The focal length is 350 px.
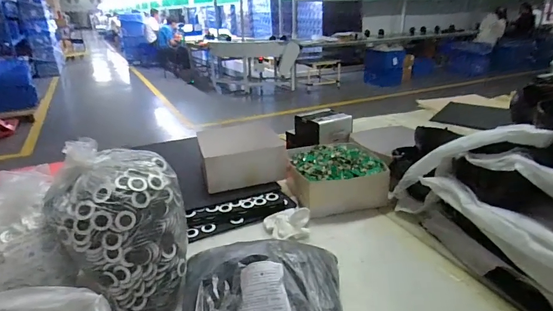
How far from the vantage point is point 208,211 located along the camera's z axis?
30.59 inches

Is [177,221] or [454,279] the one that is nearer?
[177,221]

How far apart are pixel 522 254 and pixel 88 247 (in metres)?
0.624

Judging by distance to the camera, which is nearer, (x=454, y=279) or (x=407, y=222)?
(x=454, y=279)

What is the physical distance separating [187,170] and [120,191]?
53.9 centimetres

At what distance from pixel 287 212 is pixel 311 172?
116 millimetres

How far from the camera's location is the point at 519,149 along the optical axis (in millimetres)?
594

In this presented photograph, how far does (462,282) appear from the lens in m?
0.610

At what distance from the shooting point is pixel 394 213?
79.4cm

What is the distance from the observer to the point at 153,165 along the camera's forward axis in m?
0.555

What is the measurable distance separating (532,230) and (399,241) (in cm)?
24.9

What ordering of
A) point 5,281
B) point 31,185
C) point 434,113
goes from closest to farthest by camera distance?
1. point 5,281
2. point 31,185
3. point 434,113

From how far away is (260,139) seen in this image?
3.360 ft

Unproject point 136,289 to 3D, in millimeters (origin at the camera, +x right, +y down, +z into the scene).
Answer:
(-203, 195, 513)

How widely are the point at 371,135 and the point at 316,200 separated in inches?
20.41

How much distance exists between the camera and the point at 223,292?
0.487 metres

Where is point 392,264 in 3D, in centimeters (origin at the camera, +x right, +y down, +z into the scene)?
(22.0, 20.6, 67.1)

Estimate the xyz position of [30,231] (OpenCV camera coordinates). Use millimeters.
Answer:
(-355, 109, 510)

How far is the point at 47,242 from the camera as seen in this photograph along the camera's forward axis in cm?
52.7

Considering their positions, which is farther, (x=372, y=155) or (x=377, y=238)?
(x=372, y=155)

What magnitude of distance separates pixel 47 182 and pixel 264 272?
368mm

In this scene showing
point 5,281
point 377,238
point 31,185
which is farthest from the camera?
point 377,238

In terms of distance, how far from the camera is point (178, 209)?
1.847 feet
